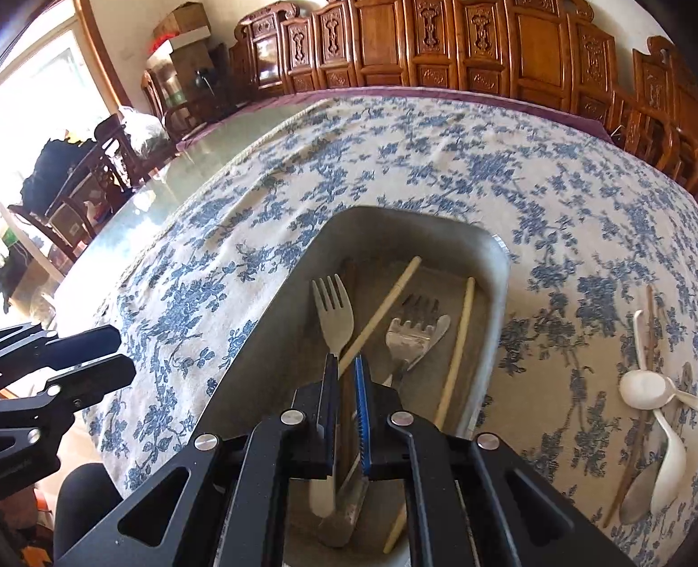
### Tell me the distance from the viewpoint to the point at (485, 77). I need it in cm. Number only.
79.4

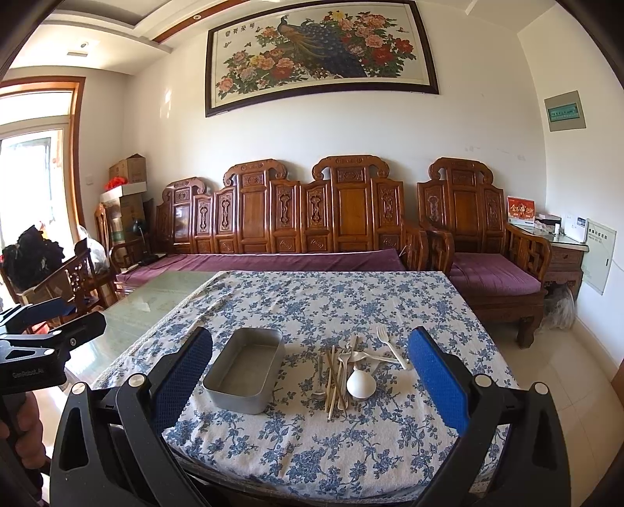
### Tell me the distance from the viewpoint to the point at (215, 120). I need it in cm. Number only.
161.2

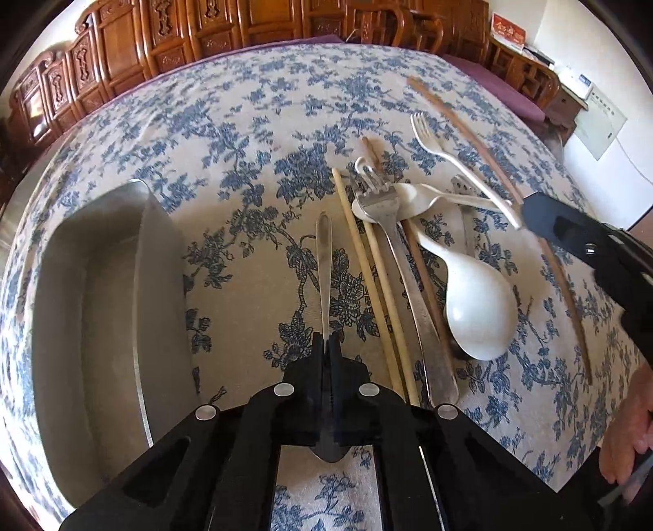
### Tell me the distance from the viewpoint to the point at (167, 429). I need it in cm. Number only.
7.8

